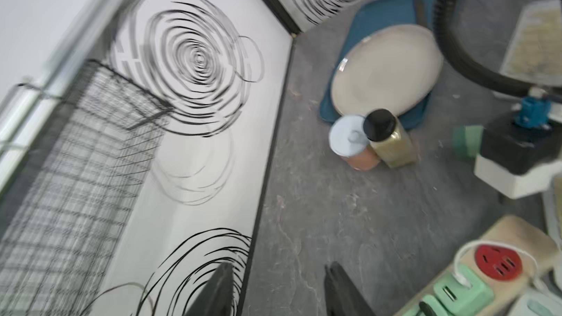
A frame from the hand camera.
### Please estimate the fingertips' distance from the plug located at x=464, y=301. Give it in cm. Round it.
Looks like 22 cm.

### gripper pushed 30 cm where it points... still short of the power strip?
No.

### How far should you strafe to line up with the power strip? Give it in cm. Round it.
25 cm right, roughly.

